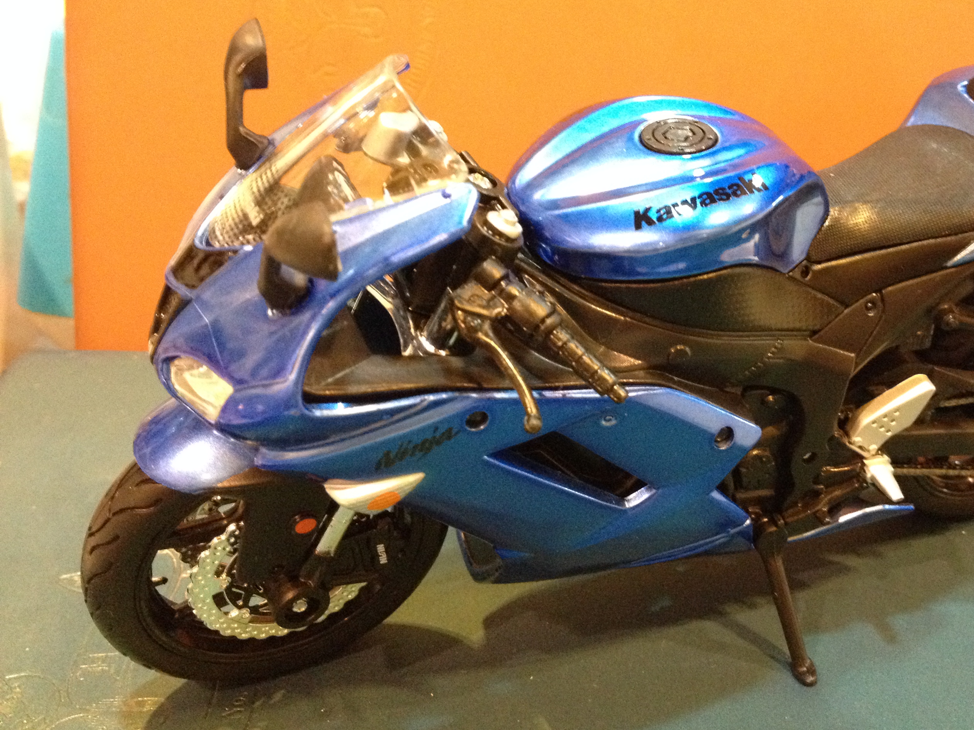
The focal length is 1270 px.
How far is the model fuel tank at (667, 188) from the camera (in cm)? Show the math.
Edge pixels: (510, 202), (822, 180)
Actual span ~ 4.2 cm
Apparent span = sqrt((822 - 510)**2 + (202 - 180)**2) = 313 px
Depth = focal length * actual span / apparent span = 1270 * 4.2 / 313 = 17.0 cm
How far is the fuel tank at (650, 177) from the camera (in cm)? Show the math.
Edge pixels: (509, 198), (819, 177)
Actual span ~ 4.2 cm
Apparent span = sqrt((819 - 509)**2 + (198 - 177)**2) = 311 px
Depth = focal length * actual span / apparent span = 1270 * 4.2 / 311 = 17.2 cm
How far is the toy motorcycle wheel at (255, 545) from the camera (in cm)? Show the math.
Edge pixels: (81, 556), (429, 568)
Actual span ~ 4.8 cm
Apparent span = sqrt((429 - 81)**2 + (568 - 556)**2) = 348 px
Depth = focal length * actual span / apparent span = 1270 * 4.8 / 348 = 17.5 cm
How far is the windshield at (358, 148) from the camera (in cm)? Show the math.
Edge pixels: (201, 247), (425, 119)
Actual span ~ 3.0 cm
Apparent span = sqrt((425 - 201)**2 + (247 - 119)**2) = 258 px
Depth = focal length * actual span / apparent span = 1270 * 3.0 / 258 = 14.8 cm
